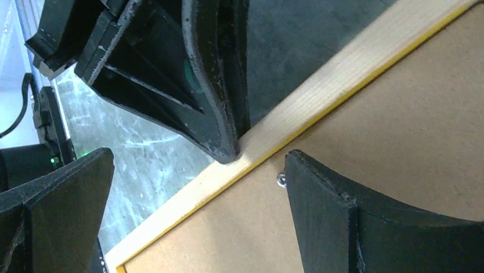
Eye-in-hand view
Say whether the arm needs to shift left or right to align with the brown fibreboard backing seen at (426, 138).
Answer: Right, judging by the image.
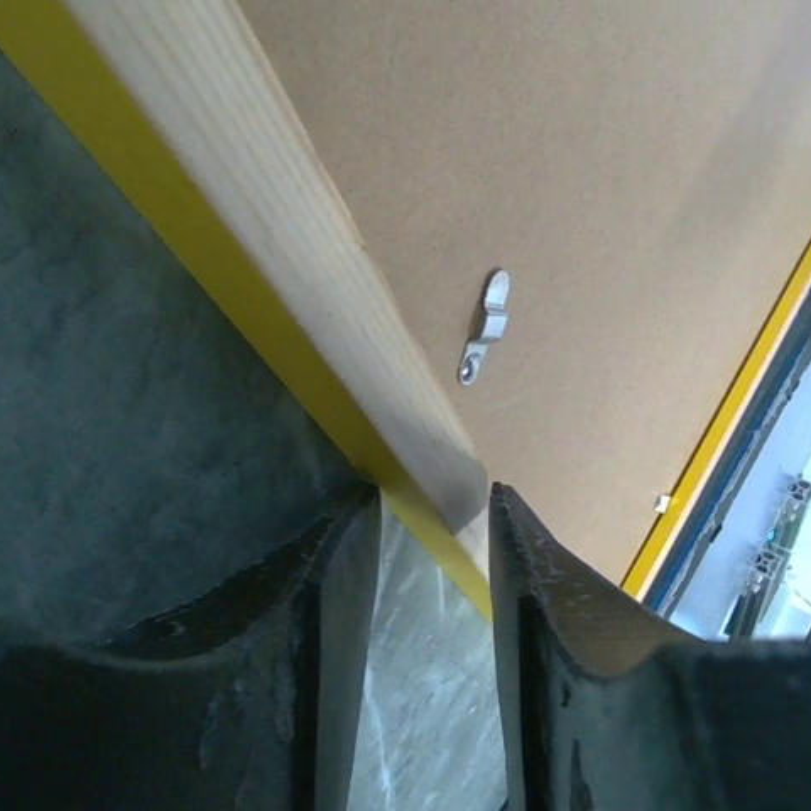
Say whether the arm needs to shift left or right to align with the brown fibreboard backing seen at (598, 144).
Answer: Right, judging by the image.
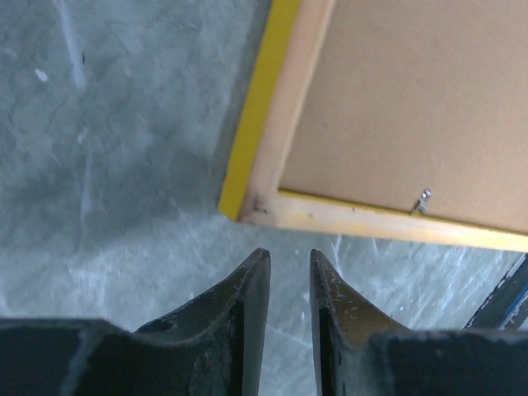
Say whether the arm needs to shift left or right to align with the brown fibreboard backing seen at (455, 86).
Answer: Right, judging by the image.
